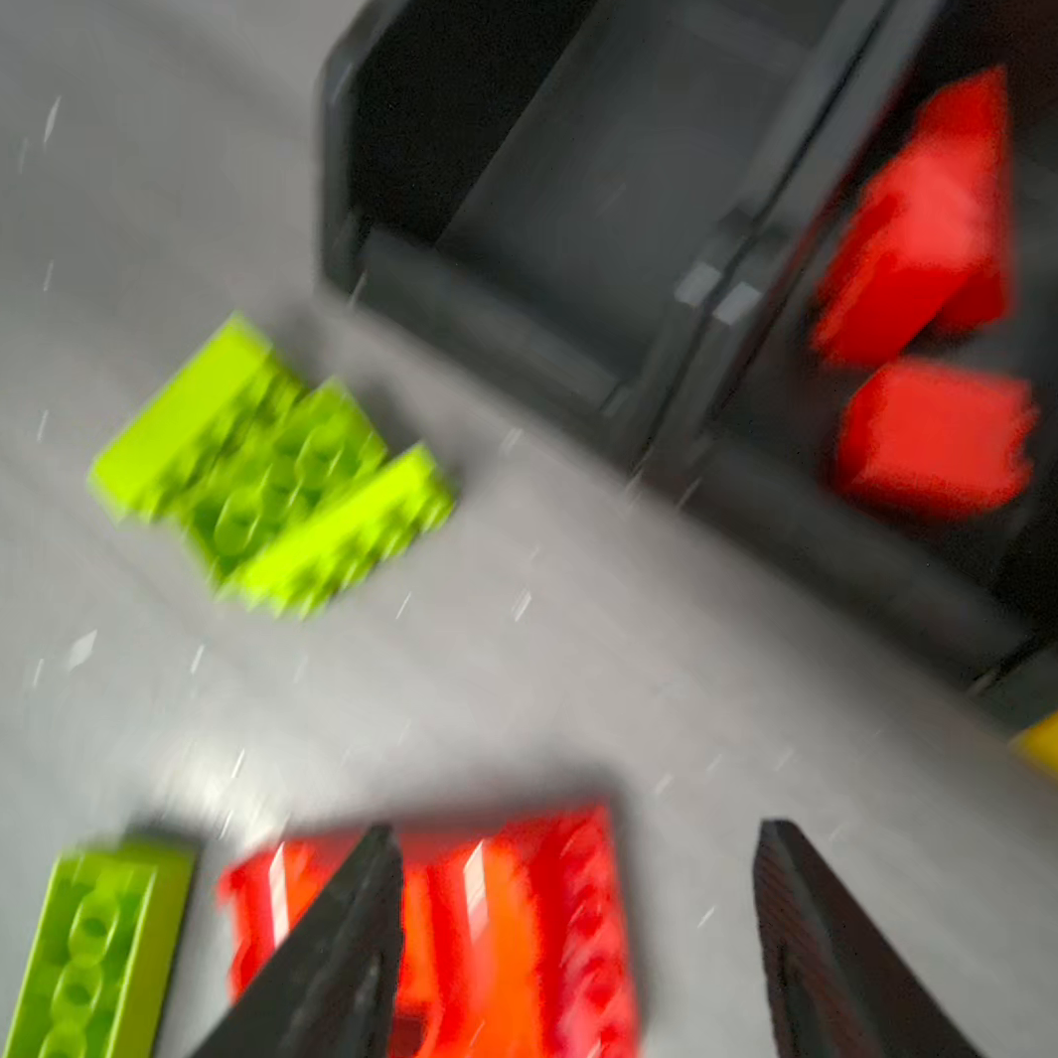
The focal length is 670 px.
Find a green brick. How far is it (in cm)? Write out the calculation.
Location: (364, 528)
Edges: (253, 602), (442, 475)
Size in the image = sqrt((442 - 253)^2 + (602 - 475)^2) = 228 px
True size: about 6.6 cm
Distance = focal length * true size / size in the image = 670 * 6.6 / 228 = 19.4 cm
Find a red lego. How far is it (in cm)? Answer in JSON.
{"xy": [934, 428], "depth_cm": 18.1}
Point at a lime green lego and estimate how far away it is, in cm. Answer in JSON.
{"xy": [119, 892], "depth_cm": 19.7}
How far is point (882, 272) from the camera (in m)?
0.182
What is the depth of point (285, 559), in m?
0.198
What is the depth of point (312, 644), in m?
0.226
